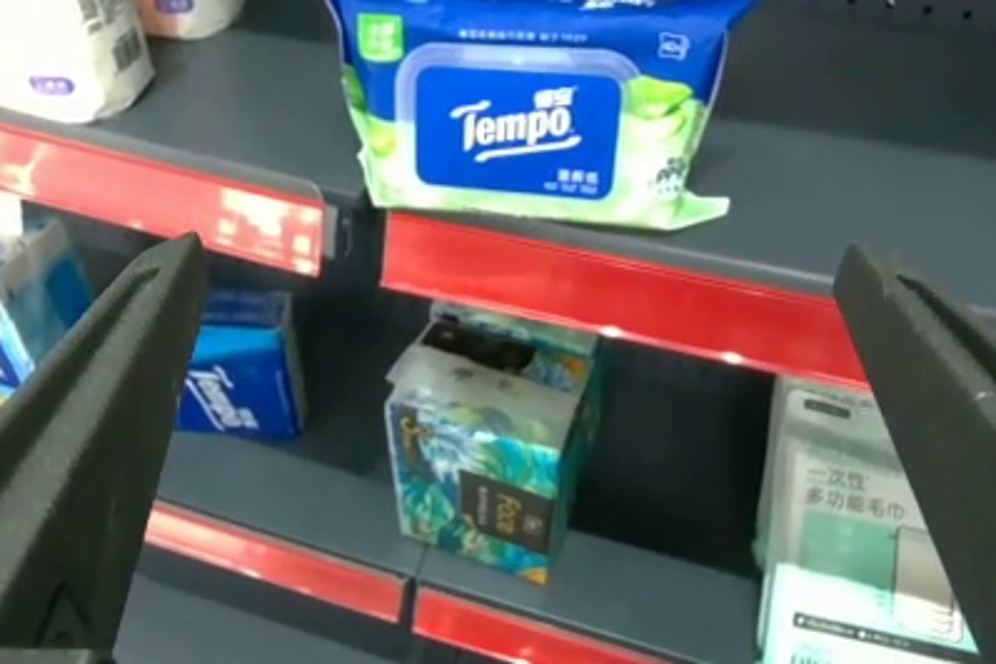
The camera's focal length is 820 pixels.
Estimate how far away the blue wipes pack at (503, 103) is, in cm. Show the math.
Actual size ≈ 17.2 cm
Endpoints: (348, 97), (707, 112)
Size in pixels = sqrt((707 - 348)^2 + (112 - 97)^2) = 359 px
Distance from the camera = focal length * actual size / size in pixels = 820 * 17.2 / 359 = 39.3 cm
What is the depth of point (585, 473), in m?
0.766
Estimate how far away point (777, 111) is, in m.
0.488
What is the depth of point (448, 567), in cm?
69.1
